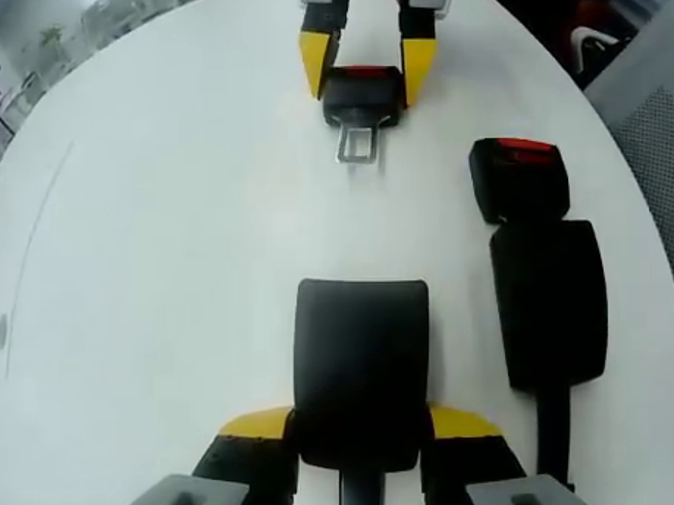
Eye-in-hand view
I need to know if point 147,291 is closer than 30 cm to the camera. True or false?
true
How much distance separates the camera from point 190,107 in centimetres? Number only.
22.8
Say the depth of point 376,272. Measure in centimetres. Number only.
14.8
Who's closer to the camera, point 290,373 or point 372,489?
point 372,489
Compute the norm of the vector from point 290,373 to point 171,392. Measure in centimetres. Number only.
6.8
